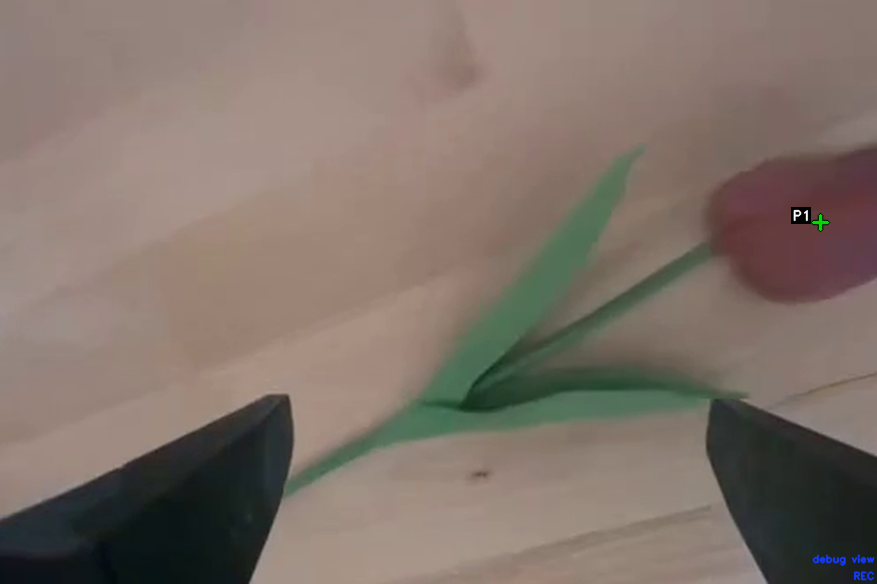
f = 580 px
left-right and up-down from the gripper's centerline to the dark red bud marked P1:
right by 77 millimetres; up by 30 millimetres
